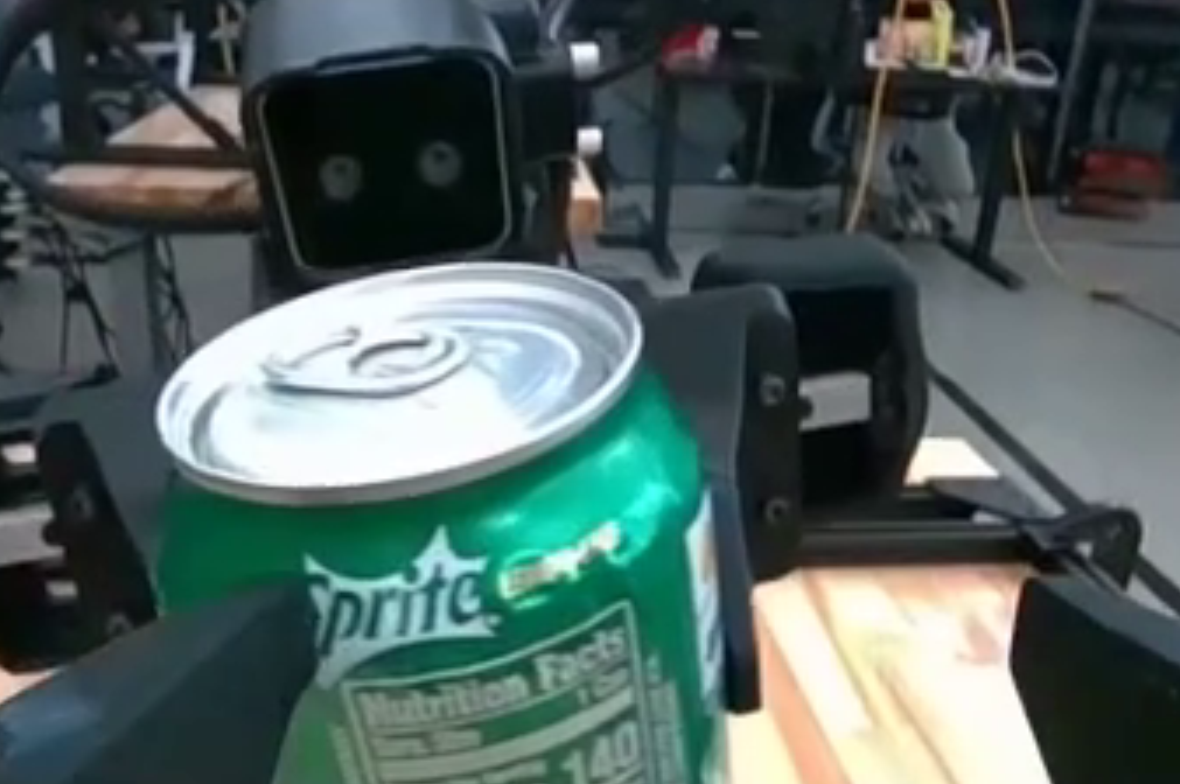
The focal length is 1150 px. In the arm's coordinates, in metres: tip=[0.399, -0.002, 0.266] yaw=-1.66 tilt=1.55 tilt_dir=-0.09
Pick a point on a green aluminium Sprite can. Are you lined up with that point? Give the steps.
Green aluminium Sprite can: at (425, 435)
Where the gripper would land if lowered straight down: below the image
Offset right in the image: about -0.026 m
Offset up in the image: about 0.012 m
Image right, in the arm's axes = (cos(yaw), sin(yaw)) = (cos(-1.66), sin(-1.66)) = (-0.089, -0.996)
Image up, in the arm's axes = (-sin(yaw), cos(yaw)) = (0.996, -0.089)
Move = offset right * image right + offset up * image up = -0.026 * (-0.089, -0.996) + 0.012 * (0.996, -0.089) = (0.014, 0.025) m
New position = tip + move = (0.399, -0.002) + (0.014, 0.025) = (0.413, 0.023) m
Distance to move = sqrt(0.014^2 + 0.025^2) = 0.029 m
Lined up (within 0.02 m)? 0.029 >= 0.02, so no
